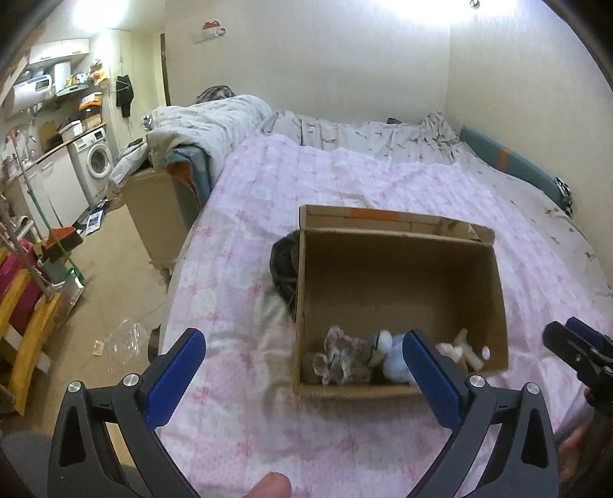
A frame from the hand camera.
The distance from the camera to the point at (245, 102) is 95 centimetres.
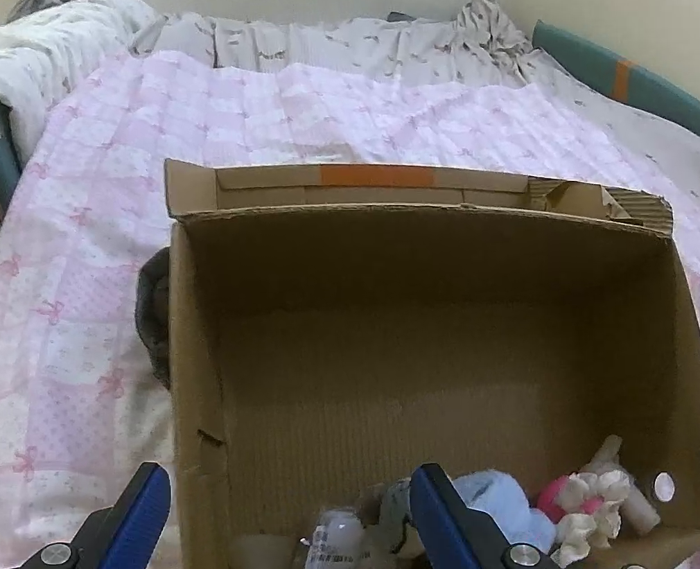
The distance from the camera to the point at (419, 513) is 10 centimetres.
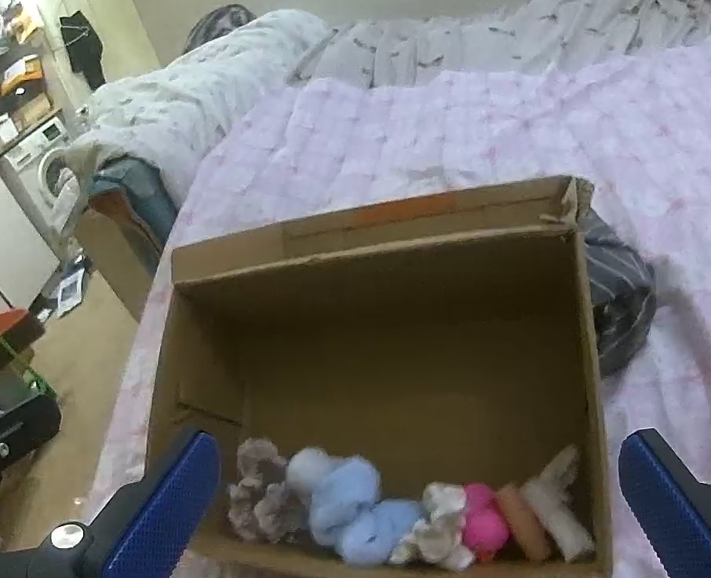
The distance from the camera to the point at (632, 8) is 103 centimetres.
